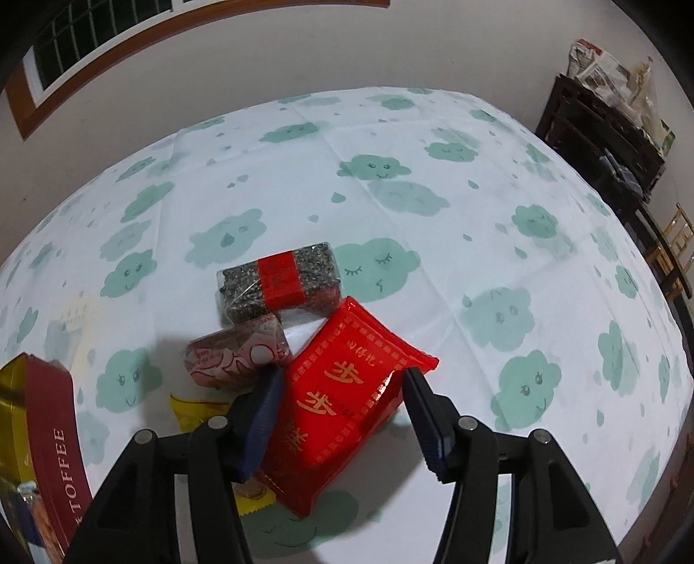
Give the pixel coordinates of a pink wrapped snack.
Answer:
(234, 356)

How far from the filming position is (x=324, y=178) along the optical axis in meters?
0.22

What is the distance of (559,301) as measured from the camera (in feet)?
0.53

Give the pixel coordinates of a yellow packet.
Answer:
[195,410]

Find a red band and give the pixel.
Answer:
(278,282)

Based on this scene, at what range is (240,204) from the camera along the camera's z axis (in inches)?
7.93

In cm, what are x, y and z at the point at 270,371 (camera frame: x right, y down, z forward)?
(-3.0, 3.0, 10.9)

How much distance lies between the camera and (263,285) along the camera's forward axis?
122mm

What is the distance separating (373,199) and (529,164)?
0.26 m

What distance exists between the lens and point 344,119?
0.28 m

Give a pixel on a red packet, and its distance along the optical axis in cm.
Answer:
(343, 408), 11.6 cm

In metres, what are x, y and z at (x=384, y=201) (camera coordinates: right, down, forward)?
(0.034, -0.080, 0.202)

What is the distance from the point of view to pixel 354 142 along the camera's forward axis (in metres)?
0.25

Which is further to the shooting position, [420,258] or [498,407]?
[420,258]

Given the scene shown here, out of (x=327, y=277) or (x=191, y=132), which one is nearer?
(x=327, y=277)

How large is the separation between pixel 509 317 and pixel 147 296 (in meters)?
0.26

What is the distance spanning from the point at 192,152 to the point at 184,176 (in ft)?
0.19

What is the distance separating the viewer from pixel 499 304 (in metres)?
0.16

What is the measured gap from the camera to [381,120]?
283 millimetres

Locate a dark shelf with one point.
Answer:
(607, 130)

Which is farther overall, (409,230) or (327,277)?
(409,230)

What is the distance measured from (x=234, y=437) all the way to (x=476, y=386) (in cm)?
12.8
